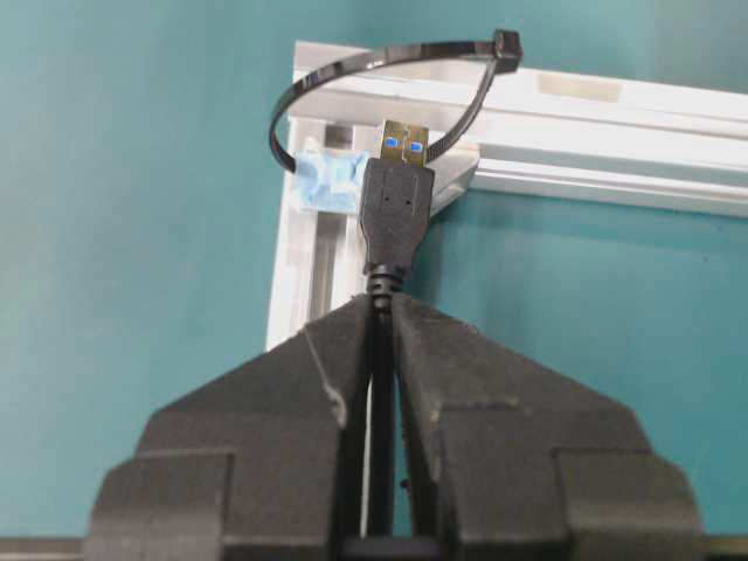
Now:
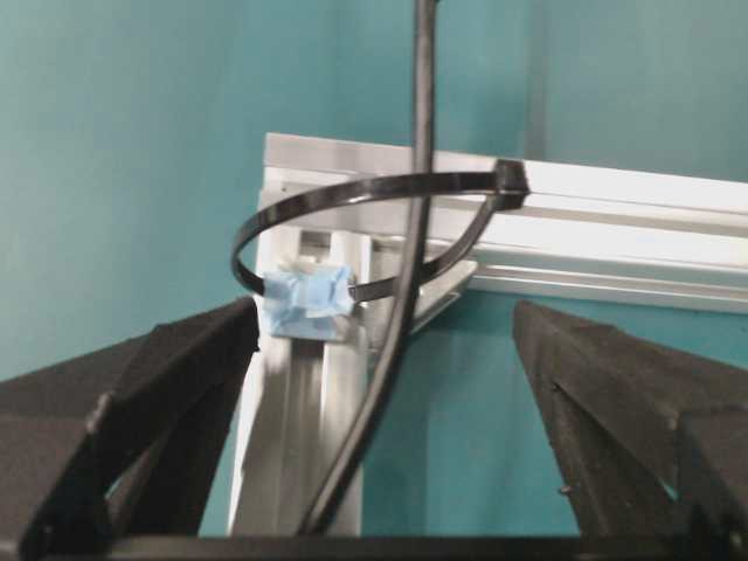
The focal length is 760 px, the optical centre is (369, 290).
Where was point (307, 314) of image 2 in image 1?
[332, 190]
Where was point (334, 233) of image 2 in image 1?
[355, 127]
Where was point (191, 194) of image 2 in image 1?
[226, 103]
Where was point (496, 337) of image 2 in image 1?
[498, 230]
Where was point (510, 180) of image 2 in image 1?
[505, 46]
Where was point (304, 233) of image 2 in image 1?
[328, 127]
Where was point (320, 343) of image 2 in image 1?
[343, 216]
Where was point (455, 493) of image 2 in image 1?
hidden
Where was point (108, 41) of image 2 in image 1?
out of view
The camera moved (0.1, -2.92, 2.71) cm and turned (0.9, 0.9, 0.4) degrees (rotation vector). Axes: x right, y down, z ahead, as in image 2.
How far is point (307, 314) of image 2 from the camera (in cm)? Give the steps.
In image 1: (332, 190)
Lens distortion: small
Corrected for the turn = (332, 190) rotated by (-0.9, -0.9, -0.4) degrees = (319, 202)
Parallax in y = 202 - 314 = -112 px
Pixels from centre = 202 - 290 = -88 px
Depth = (focal length × move down - pixels from centre × move ahead) / parallax = (760 × (-2.92) - (-88) × 2.71) / (-112) = (-2219.2 - (-238.48)) / (-112) = -1980.72 / (-112) = 17.7 cm
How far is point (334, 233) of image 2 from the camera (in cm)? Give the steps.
In image 1: (355, 127)
Lens distortion: small
Corrected for the turn = (355, 127) rotated by (-0.9, -0.9, -0.4) degrees = (342, 140)
Parallax in y = 140 - 233 = -93 px
Pixels from centre = 140 - 290 = -150 px
Depth = (focal length × move down - pixels from centre × move ahead) / parallax = (760 × (-2.92) - (-150) × 2.71) / (-93) = (-2219.2 - (-406.5)) / (-93) = -1812.7 / (-93) = 19.5 cm
